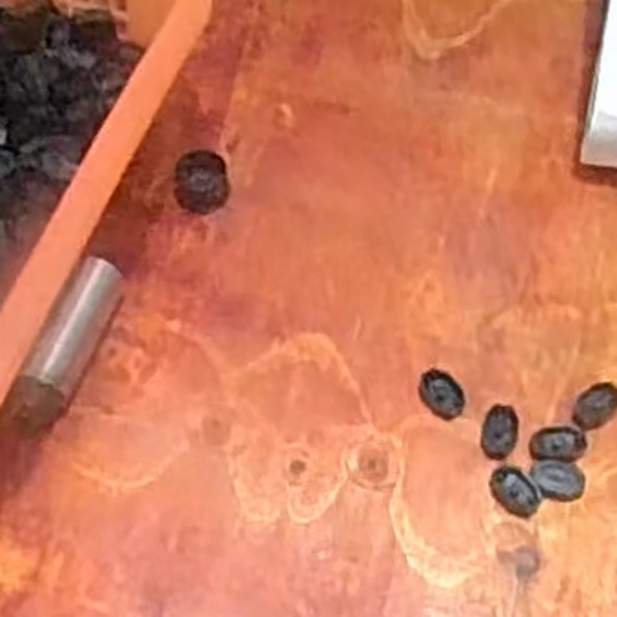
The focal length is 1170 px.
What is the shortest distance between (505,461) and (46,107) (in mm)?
256

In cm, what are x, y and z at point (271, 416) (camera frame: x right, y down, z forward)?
(-1.6, 4.6, 49.3)

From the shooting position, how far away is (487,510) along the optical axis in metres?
0.473

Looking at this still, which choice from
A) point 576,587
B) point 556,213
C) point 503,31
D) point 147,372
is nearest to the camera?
point 576,587

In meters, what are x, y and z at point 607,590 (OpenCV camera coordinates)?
(0.115, 0.109, 0.456)

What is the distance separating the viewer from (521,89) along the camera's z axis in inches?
23.42

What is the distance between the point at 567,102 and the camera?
58.7 centimetres

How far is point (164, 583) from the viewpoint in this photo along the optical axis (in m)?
0.455

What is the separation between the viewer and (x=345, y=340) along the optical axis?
515 mm

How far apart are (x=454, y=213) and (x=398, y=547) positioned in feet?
0.555

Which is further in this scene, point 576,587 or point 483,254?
point 483,254

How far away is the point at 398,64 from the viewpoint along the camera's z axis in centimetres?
60.4

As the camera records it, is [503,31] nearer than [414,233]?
No

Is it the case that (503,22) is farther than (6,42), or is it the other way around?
(503,22)

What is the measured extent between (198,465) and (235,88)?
209 mm

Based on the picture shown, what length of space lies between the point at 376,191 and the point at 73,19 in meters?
0.166

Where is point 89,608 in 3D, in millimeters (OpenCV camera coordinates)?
(-86, 118, 449)

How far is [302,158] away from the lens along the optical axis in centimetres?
57.1

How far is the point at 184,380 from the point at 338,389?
0.067 metres

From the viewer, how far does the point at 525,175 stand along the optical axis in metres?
0.567

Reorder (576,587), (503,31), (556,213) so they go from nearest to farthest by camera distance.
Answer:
(576,587)
(556,213)
(503,31)

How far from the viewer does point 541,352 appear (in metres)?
0.512

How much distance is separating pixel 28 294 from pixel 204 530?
0.391ft
